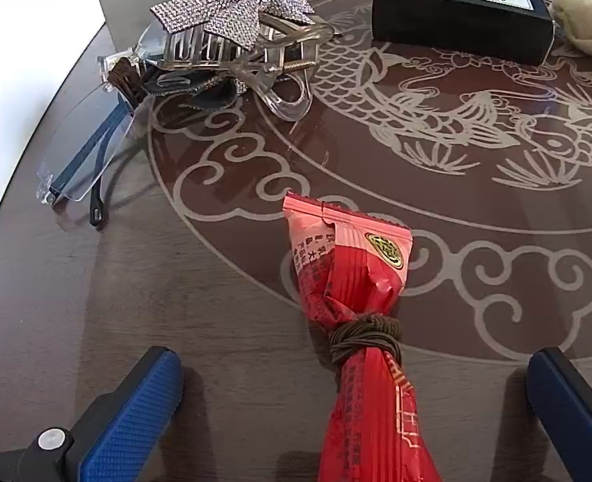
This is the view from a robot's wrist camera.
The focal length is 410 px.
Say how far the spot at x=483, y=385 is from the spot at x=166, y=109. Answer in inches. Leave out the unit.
7
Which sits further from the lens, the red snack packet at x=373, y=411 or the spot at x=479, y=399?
spot at x=479, y=399
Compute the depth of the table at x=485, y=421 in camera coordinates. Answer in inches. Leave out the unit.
4
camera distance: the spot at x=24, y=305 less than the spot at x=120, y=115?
Yep
